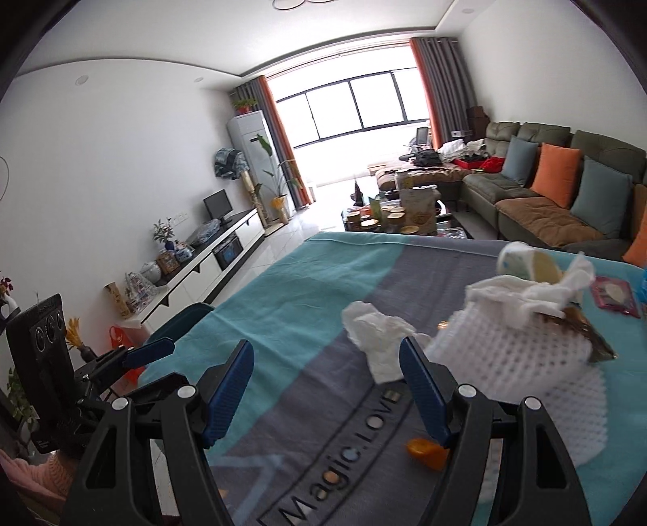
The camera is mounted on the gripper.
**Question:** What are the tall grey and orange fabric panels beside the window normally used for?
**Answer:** Blocking light and giving privacy

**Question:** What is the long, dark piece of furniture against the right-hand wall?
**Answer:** A sofa

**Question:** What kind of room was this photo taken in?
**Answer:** It is a living room with a large window.

**Question:** Find out if the cluttered coffee table located at x=396, y=219 is farther than 0.71 m from the camera
Answer in JSON.
**Answer:** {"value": true}

**Question:** The spot at x=170, y=253 nearer to the lens than the spot located at x=522, y=263? Answer in JSON.
**Answer:** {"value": false}

**Question:** ok so the crumpled white tissue located at x=378, y=338 and the spot at x=512, y=332, which one is further away from the camera in this shot
Answer in JSON.
**Answer:** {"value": "crumpled white tissue located at x=378, y=338"}

